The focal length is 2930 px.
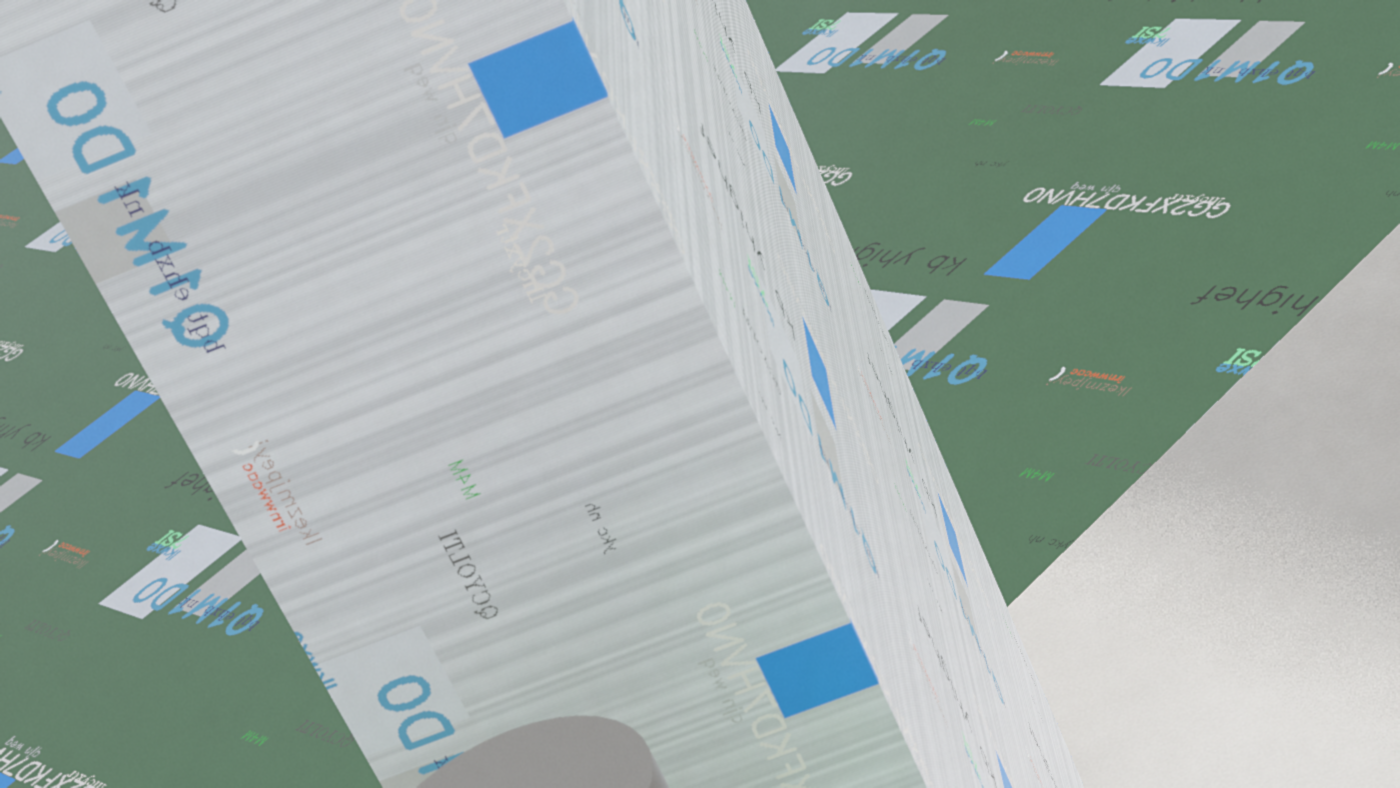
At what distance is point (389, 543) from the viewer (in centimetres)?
31.6

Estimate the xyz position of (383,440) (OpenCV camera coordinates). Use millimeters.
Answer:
(-34, 5, 310)

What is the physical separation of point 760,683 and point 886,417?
0.133 meters

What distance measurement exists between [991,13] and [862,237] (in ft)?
1.204

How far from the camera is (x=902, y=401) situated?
49.2 cm

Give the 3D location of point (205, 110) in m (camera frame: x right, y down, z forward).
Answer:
(-0.049, -0.028, 0.292)

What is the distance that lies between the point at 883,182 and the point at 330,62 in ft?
6.705

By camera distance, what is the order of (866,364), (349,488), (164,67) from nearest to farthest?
(164,67) < (349,488) < (866,364)

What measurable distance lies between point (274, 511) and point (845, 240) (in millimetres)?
205

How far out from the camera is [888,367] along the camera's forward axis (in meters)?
0.490

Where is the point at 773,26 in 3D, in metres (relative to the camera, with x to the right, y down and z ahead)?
(0.068, -0.340, 2.708)

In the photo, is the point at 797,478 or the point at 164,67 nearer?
the point at 164,67

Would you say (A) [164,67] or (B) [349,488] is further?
(B) [349,488]

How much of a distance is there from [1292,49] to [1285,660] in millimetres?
1721

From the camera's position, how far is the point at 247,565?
219.5cm

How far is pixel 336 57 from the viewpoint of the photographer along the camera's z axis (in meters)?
0.290

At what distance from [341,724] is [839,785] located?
1.636m

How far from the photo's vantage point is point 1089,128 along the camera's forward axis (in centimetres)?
225.5

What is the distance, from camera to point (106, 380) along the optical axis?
8.606 ft

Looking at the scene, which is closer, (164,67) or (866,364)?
(164,67)

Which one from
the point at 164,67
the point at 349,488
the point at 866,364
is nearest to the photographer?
the point at 164,67

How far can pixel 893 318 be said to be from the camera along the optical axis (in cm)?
211.7

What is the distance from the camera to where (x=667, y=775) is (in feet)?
1.087
